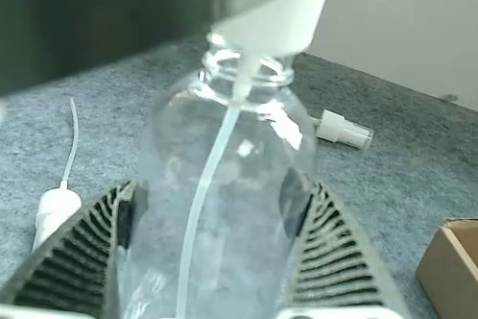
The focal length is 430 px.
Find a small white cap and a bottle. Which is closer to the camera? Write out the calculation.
Small white cap: at (335, 129), depth ≈ 33.8 cm
Bottle: at (228, 155), depth ≈ 9.8 cm
Depths: 9.8 < 33.8
Closer to the camera: bottle
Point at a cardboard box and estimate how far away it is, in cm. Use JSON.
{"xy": [463, 251], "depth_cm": 21.9}
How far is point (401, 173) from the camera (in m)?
0.327
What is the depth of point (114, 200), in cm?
11.1
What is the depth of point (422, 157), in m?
0.348
